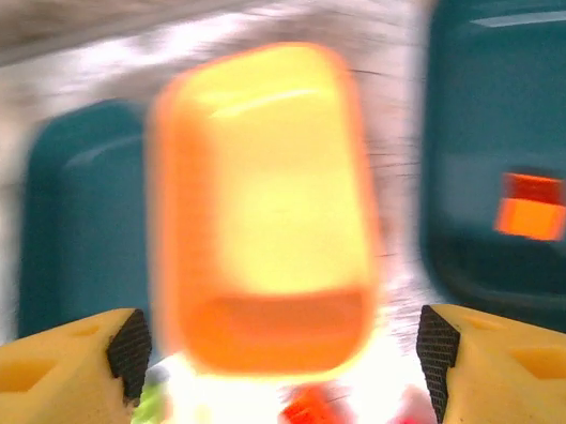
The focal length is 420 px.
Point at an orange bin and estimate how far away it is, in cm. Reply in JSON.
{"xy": [265, 226], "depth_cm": 36.7}
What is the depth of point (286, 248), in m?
0.356
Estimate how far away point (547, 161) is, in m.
0.300
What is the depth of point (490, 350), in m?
0.068
